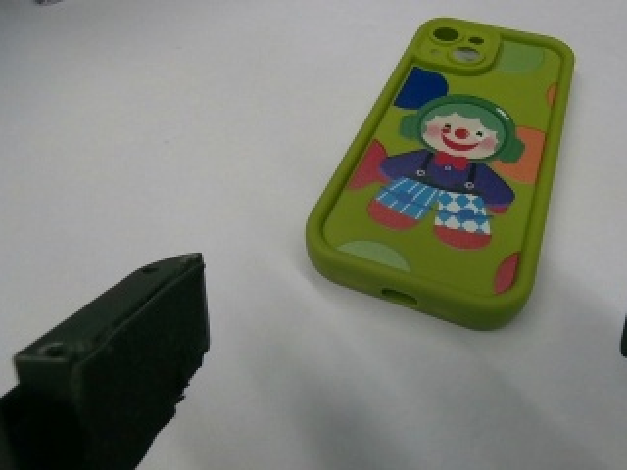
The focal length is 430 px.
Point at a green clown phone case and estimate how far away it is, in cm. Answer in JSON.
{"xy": [426, 228], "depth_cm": 14.1}
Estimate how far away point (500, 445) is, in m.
0.112
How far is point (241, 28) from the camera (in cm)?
23.6
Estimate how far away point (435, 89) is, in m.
0.182
